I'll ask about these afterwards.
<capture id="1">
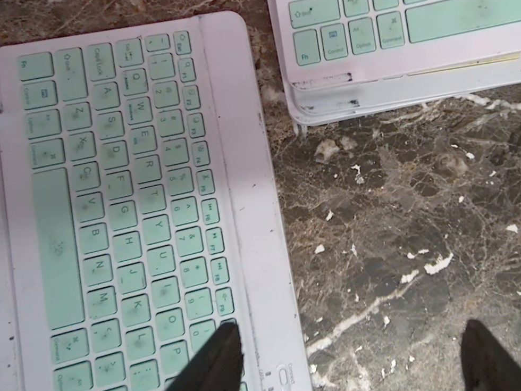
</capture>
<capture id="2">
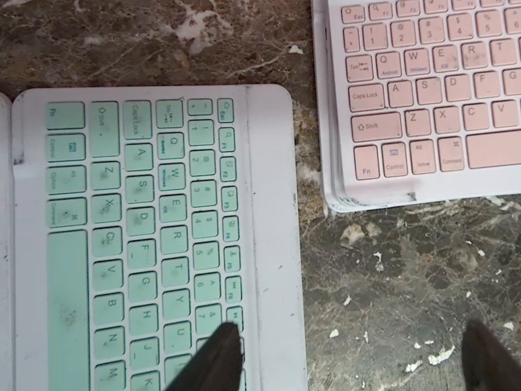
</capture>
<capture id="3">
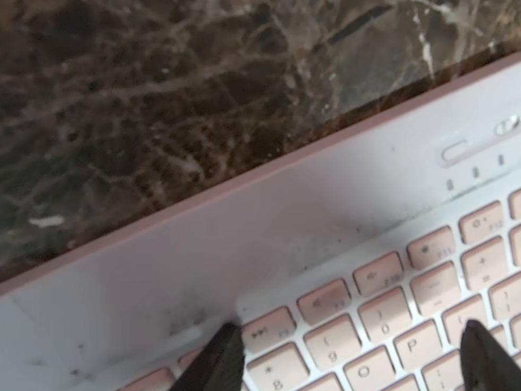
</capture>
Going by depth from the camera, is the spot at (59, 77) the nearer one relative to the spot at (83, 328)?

yes

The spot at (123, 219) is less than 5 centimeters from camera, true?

no

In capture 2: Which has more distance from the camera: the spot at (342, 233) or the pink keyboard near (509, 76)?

the spot at (342, 233)

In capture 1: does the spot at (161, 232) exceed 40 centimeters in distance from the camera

no

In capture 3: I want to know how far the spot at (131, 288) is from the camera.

10.1 centimeters

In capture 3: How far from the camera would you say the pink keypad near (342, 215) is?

9.2 centimeters

